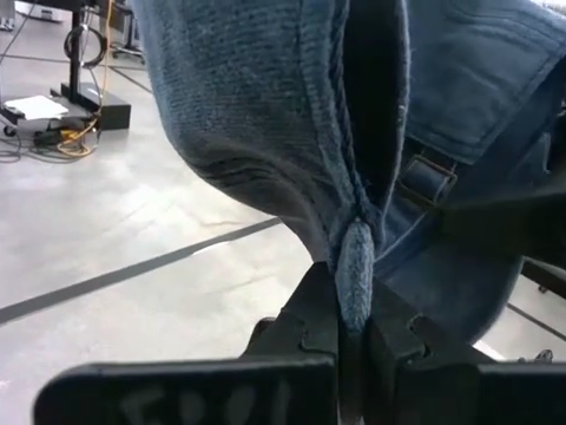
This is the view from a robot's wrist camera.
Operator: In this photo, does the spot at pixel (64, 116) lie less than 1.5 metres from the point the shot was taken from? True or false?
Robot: false
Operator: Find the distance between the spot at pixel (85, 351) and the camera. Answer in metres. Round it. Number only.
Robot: 1.37
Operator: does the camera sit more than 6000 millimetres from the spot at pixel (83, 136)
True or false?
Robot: false
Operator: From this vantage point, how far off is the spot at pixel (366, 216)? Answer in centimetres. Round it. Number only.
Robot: 8
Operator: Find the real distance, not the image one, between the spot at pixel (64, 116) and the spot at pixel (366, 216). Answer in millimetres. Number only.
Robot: 2970
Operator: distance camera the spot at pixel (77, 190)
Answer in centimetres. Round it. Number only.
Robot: 220
